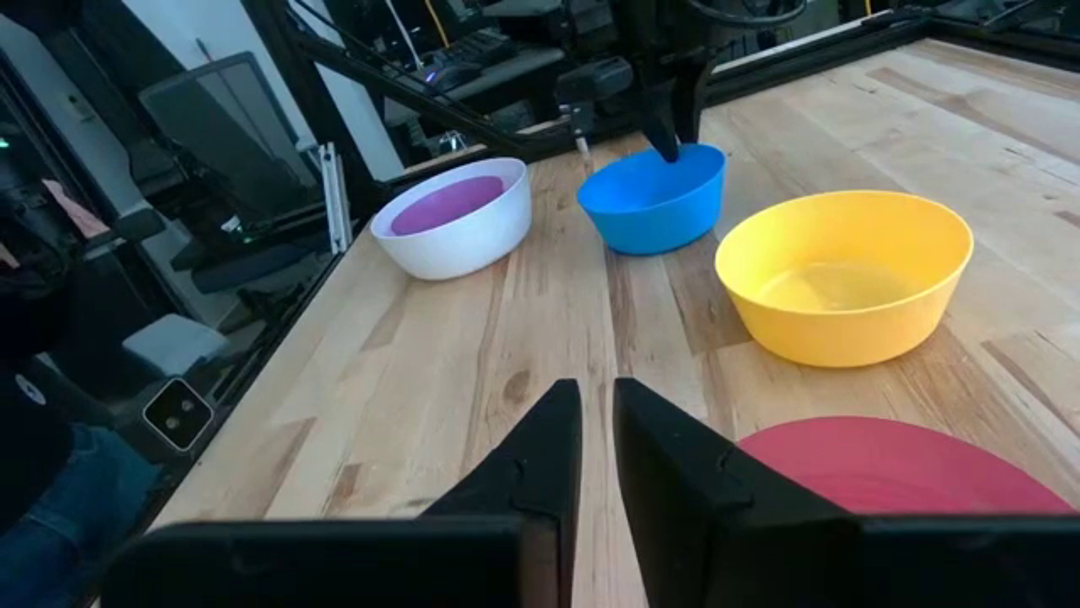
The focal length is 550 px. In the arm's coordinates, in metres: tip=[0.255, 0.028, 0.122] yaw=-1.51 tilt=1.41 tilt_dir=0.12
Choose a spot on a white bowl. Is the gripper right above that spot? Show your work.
White bowl: pixel (444, 252)
Spot straight below the gripper: below the image
Gap right in the image ~ -0.147 m
Gap up in the image ~ 0.359 m
Image right, in the arm's axes = (cos(yaw), sin(yaw)) = (cos(-1.51), sin(-1.51)) = (0.061, -0.998)
Image up, in the arm's axes = (-sin(yaw), cos(yaw)) = (0.998, 0.061)
Move = gap right * image right + gap up * image up = -0.147 * (0.061, -0.998) + 0.359 * (0.998, 0.061) = (0.349, 0.169) m
Target = tip + move = (0.255, 0.028) + (0.349, 0.169) = (0.604, 0.197) m
Distance to move = sqrt(0.349**2 + 0.169**2) = 0.388 m
Lined up (within 0.02 m)? 0.388 >= 0.02, so no
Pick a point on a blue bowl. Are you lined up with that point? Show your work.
Blue bowl: pixel (647, 183)
Spot straight below the gripper: below the image
Gap right in the image ~ 0.039 m
Gap up in the image ~ 0.389 m
Image right, in the arm's axes = (cos(yaw), sin(yaw)) = (cos(-1.51), sin(-1.51)) = (0.061, -0.998)
Image up, in the arm's axes = (-sin(yaw), cos(yaw)) = (0.998, 0.061)
Move = gap right * image right + gap up * image up = 0.039 * (0.061, -0.998) + 0.389 * (0.998, 0.061) = (0.391, -0.015) m
Target = tip + move = (0.255, 0.028) + (0.391, -0.015) = (0.646, 0.013) m
Distance to move = sqrt(0.391**2 + (-0.015)**2) = 0.391 m
Lined up (within 0.02 m)? 0.391 >= 0.02, so no
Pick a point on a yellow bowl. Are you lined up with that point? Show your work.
Yellow bowl: pixel (841, 262)
Spot straight below the gripper: below the image
Gap right in the image ~ 0.132 m
Gap up in the image ~ 0.221 m
Image right, in the arm's axes = (cos(yaw), sin(yaw)) = (cos(-1.51), sin(-1.51)) = (0.061, -0.998)
Image up, in the arm's axes = (-sin(yaw), cos(yaw)) = (0.998, 0.061)
Move = gap right * image right + gap up * image up = 0.132 * (0.061, -0.998) + 0.221 * (0.998, 0.061) = (0.229, -0.118) m
Target = tip + move = (0.255, 0.028) + (0.229, -0.118) = (0.484, -0.090) m
Distance to move = sqrt(0.229**2 + (-0.118)**2) = 0.258 m
Lined up (within 0.02 m)? 0.258 >= 0.02, so no
